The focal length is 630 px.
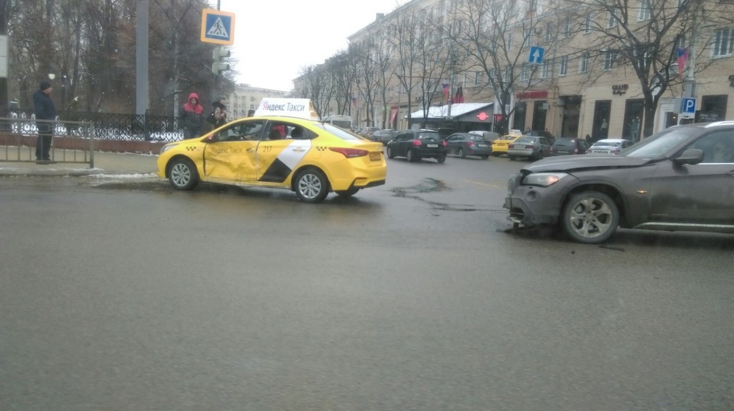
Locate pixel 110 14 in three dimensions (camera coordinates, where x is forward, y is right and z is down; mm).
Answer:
(42781, -17348, -12944)

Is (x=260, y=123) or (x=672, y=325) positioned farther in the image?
(x=260, y=123)

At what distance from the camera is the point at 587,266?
683cm

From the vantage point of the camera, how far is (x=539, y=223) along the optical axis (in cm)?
817

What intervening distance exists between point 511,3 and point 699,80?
1458cm

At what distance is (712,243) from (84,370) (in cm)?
794

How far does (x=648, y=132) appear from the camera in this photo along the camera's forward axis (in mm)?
28969

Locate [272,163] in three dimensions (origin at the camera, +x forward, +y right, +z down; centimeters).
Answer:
(1128, -168, -75)

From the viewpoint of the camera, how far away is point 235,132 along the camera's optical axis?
1164 centimetres

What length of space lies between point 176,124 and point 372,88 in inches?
2387

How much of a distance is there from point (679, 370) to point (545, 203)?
4180mm

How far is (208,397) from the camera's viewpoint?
346 cm

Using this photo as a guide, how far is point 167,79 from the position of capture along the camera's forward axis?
137 ft

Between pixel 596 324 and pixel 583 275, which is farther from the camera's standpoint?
pixel 583 275

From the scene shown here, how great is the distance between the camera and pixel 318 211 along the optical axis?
403 inches

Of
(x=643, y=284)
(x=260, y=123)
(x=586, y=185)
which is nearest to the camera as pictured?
(x=643, y=284)

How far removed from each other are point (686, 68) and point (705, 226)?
805 inches

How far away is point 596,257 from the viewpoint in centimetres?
732

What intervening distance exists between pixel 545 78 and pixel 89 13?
33.1m

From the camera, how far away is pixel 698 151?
7.70 m

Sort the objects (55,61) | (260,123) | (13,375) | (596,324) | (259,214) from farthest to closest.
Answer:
(55,61) > (260,123) > (259,214) > (596,324) > (13,375)

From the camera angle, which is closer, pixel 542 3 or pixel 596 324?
pixel 596 324

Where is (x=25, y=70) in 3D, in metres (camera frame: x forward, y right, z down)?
(48.38, -26.07, -10.33)
